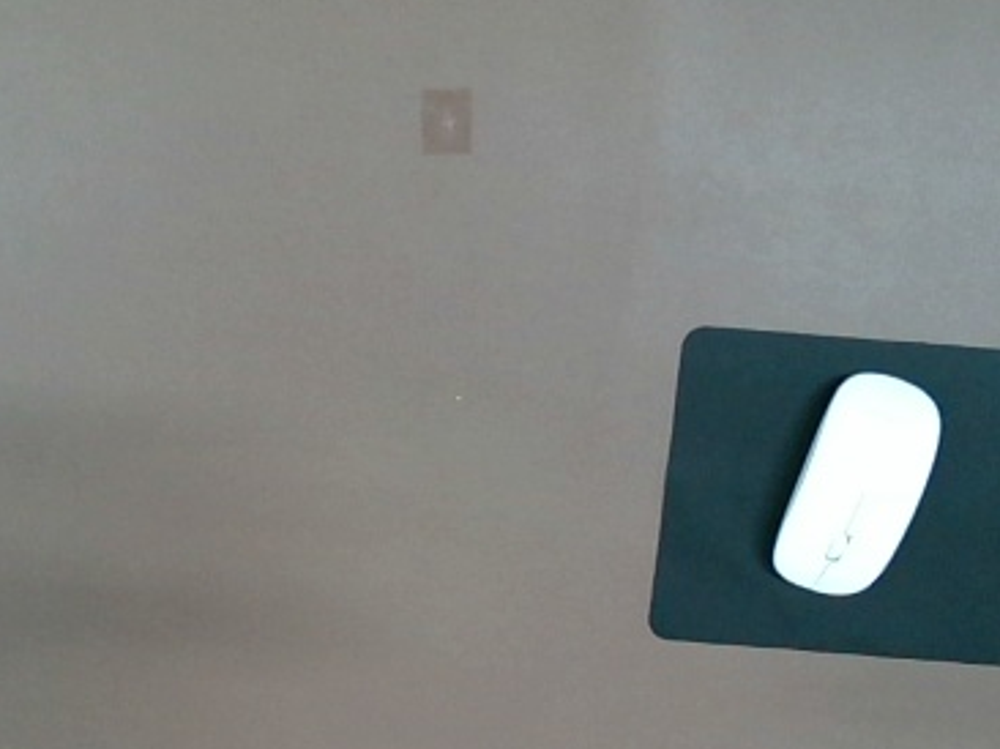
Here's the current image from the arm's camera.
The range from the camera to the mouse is 51 cm.
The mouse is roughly 6 cm across.
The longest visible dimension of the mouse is 11 cm.
